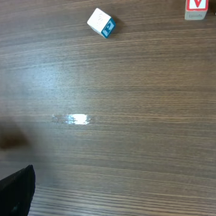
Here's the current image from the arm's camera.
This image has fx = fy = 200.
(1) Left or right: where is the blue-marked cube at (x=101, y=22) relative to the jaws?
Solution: left
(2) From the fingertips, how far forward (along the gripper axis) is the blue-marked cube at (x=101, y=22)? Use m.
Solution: 0.271 metres
